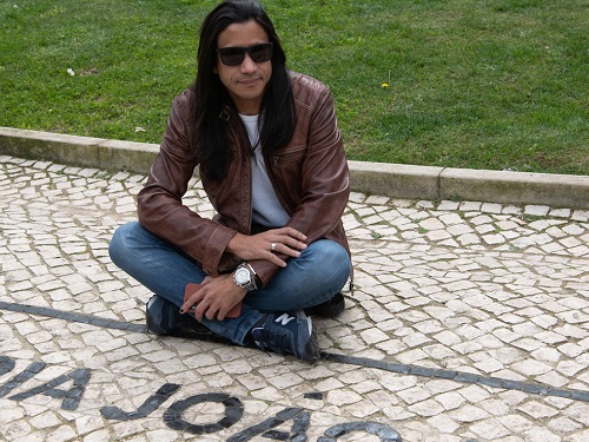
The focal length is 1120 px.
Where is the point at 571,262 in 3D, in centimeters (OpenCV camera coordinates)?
(137, 20, 551)

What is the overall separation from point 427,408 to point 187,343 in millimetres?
1144

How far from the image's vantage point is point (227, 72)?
440cm

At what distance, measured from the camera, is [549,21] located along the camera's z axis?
8905 millimetres

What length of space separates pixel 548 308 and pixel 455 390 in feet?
3.05

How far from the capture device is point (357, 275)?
215 inches

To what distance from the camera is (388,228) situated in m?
6.05

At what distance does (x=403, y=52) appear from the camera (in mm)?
8452

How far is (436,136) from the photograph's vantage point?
693cm

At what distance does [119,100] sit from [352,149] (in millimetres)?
1997

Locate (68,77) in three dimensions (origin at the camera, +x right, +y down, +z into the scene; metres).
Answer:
(-1.71, -1.09, 8.58)

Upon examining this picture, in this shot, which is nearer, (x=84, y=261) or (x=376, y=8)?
(x=84, y=261)

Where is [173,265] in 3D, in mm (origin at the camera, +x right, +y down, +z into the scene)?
(-497, 185, 4604)

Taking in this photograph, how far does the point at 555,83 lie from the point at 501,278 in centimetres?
273

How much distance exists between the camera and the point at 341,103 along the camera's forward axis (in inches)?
299

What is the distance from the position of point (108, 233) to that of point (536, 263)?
7.47 feet

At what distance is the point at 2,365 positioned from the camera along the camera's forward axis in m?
4.54

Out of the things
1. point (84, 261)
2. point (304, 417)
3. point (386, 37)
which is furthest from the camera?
point (386, 37)

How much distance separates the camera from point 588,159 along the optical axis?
21.1 feet

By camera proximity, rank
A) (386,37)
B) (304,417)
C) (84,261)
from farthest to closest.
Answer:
1. (386,37)
2. (84,261)
3. (304,417)

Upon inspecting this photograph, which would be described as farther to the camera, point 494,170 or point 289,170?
point 494,170

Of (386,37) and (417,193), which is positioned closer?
(417,193)

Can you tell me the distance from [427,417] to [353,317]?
38.2 inches
